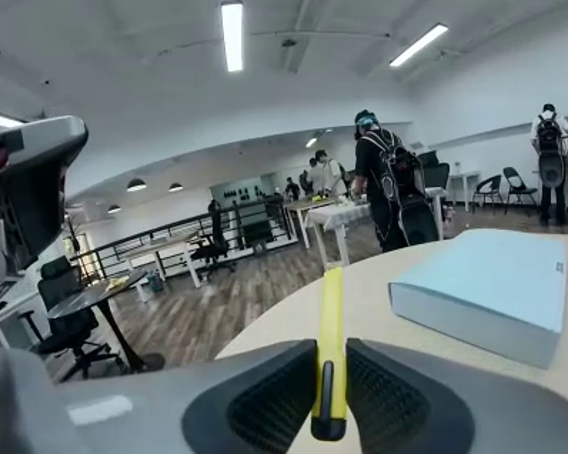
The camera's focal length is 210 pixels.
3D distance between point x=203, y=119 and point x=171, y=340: 3.68m
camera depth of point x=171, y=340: 1.83m
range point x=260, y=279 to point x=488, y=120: 5.04m
